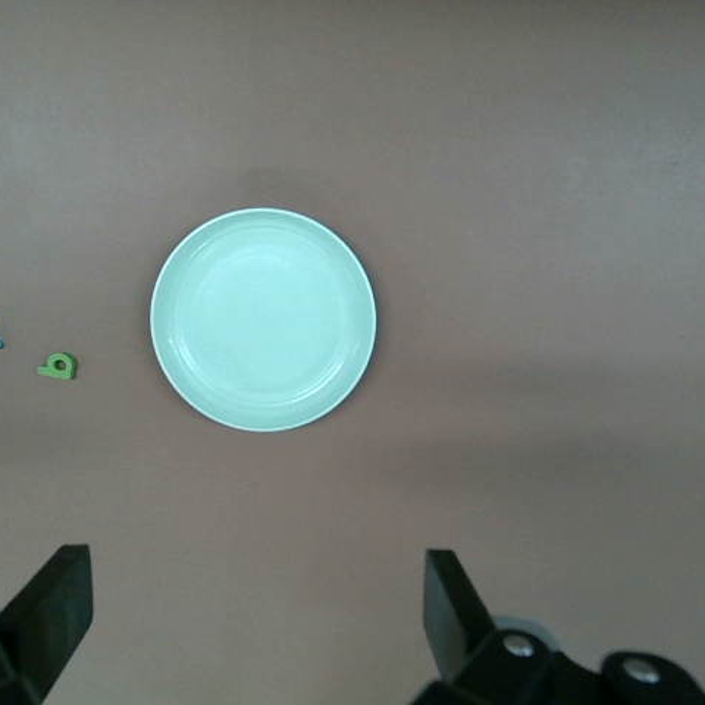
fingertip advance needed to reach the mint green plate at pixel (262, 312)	37cm.
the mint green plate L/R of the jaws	Left.
